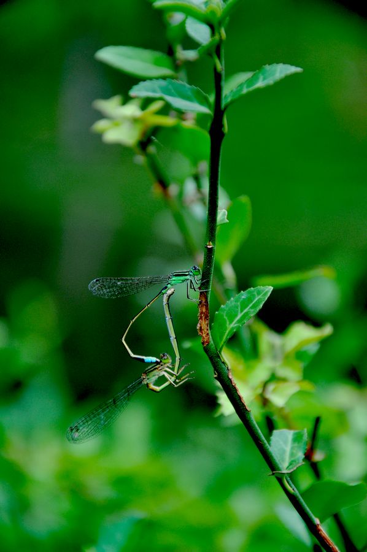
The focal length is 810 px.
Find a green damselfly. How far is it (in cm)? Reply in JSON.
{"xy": [125, 395], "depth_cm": 16.0}
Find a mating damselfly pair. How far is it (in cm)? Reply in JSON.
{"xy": [157, 366], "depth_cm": 15.6}
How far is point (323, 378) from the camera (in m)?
0.145
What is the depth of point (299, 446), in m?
0.097
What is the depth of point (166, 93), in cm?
9.3
